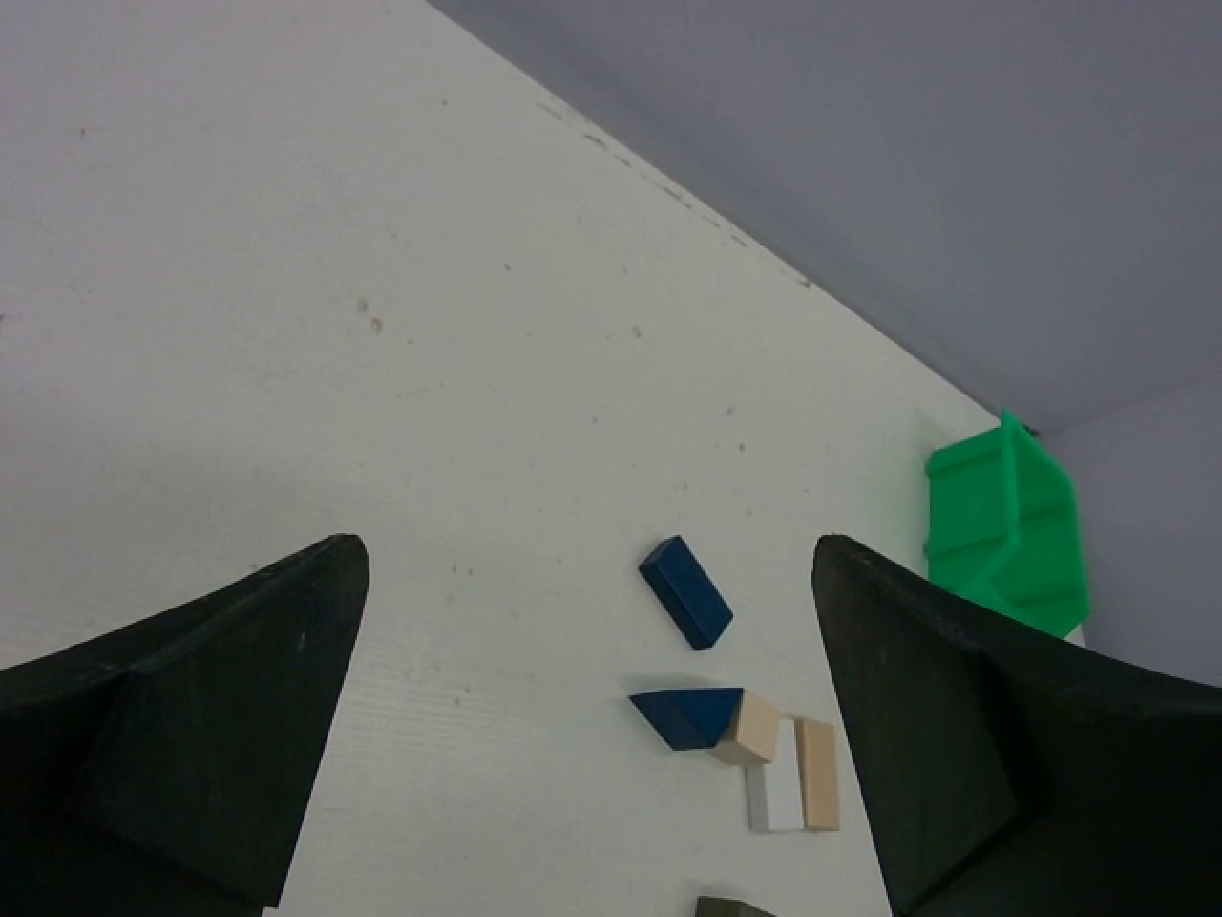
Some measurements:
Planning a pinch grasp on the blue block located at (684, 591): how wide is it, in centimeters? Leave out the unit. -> 3.0
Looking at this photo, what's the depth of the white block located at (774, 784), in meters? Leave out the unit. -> 0.415
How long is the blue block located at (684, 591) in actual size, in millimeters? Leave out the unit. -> 62
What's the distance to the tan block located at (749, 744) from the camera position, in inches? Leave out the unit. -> 15.1
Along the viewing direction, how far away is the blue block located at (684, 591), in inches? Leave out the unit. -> 16.2
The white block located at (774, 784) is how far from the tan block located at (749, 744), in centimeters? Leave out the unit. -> 5.1
